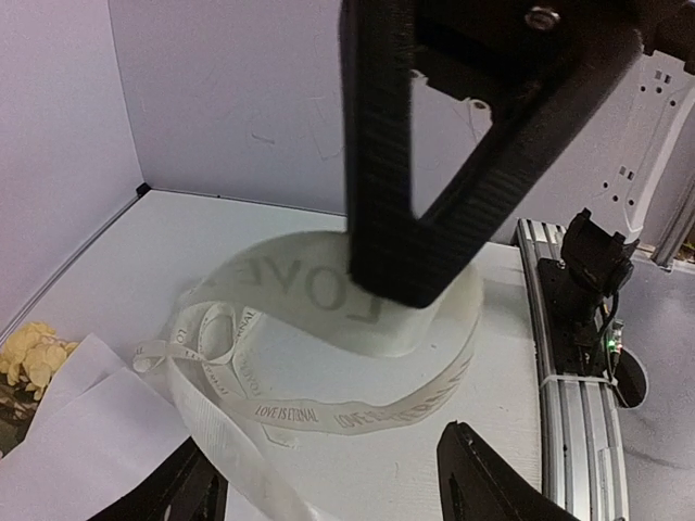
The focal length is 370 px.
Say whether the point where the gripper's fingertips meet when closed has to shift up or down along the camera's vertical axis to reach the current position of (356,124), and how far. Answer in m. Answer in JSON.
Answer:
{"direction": "up", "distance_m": 0.074}

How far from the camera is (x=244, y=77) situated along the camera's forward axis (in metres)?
0.535

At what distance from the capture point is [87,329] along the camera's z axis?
1.358 ft

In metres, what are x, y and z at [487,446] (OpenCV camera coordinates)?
(0.035, 0.046, 0.075)

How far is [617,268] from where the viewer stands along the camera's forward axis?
0.322 metres

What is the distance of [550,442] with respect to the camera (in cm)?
30.4

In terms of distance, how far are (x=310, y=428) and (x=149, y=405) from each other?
161 mm

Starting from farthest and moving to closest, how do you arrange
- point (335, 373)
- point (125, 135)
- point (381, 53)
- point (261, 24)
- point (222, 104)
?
point (125, 135), point (222, 104), point (261, 24), point (335, 373), point (381, 53)

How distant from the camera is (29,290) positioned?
464mm

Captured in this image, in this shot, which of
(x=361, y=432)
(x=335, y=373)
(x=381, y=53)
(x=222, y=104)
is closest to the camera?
(x=381, y=53)

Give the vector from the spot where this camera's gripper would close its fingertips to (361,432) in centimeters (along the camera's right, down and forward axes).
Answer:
(2.2, 12.3, 24.0)

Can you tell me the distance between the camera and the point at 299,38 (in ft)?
1.565

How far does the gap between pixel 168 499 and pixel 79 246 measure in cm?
68.3

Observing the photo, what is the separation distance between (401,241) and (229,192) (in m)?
0.670

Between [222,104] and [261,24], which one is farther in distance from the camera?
[222,104]

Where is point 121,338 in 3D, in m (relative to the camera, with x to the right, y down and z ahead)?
(-0.277, 0.107, 0.408)

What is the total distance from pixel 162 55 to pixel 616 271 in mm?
745

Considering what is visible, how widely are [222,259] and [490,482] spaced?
1.659 feet

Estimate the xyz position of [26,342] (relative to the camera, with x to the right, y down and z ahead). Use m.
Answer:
(-0.336, 0.095, 0.292)

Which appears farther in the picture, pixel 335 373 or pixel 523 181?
pixel 335 373

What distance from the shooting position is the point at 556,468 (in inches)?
10.90

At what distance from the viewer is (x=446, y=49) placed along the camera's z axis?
78mm

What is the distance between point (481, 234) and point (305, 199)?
599mm

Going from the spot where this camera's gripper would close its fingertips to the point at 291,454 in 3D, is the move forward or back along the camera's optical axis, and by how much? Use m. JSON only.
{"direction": "forward", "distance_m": 0.219}

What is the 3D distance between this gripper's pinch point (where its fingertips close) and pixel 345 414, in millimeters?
280

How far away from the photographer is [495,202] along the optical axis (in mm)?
63

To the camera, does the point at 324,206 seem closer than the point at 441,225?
No
